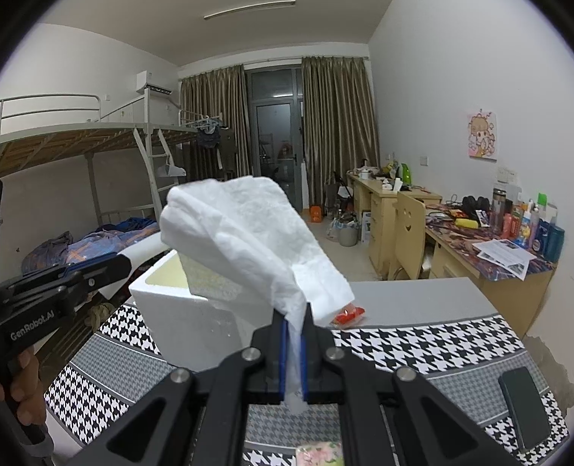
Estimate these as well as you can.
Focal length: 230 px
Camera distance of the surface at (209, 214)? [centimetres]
10.6
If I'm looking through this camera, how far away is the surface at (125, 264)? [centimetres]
14.3
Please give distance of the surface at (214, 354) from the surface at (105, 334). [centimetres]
32.8
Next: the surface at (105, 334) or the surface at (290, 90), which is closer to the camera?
surface at (105, 334)
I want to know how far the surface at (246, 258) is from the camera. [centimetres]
9.9
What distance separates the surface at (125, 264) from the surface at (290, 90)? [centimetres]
410.0
